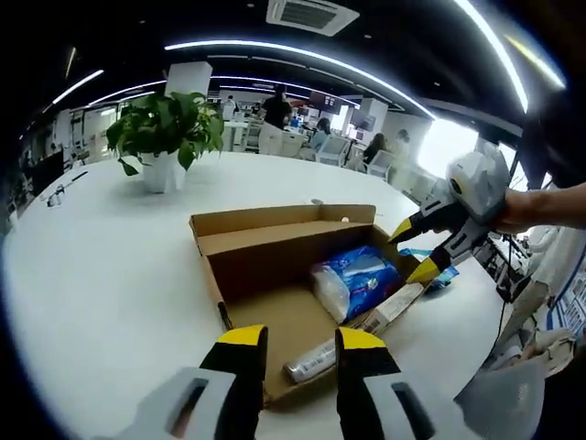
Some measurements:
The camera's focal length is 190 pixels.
Q1. The point at (346, 90): how much farther than the point at (463, 291)? No need to be exact.
A1. 413 centimetres

Q2. Quick one: the point at (438, 350) or the point at (166, 145), which is farther out from the camera?
A2. The point at (166, 145)

Q3. Determine whether the point at (172, 272) is located at a distance greater than 60 centimetres from the camera. Write 1 for yes and 0 for no.
A3. 0

Q4. distance camera the point at (352, 353)
No need to be exact.
A4. 7 centimetres

Q5. Give me the depth of the point at (290, 140). No need to be exact.
A5. 271 centimetres

